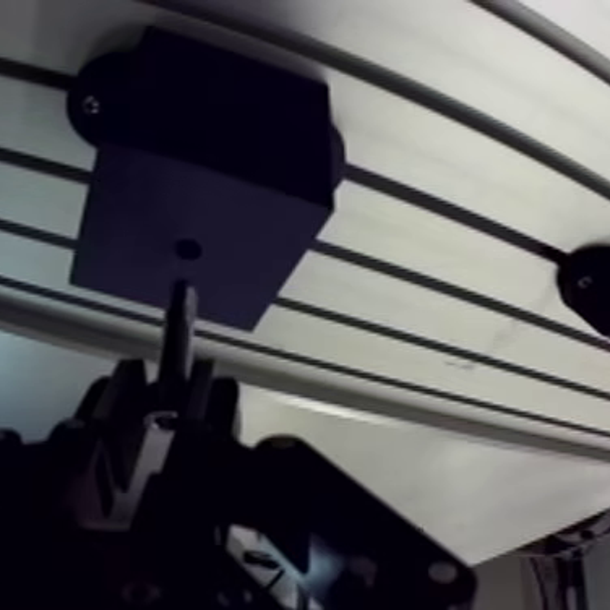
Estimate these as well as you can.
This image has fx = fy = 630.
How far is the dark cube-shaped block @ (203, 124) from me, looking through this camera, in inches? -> 7.4in or so.
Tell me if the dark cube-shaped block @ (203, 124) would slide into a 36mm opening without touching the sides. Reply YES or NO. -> NO
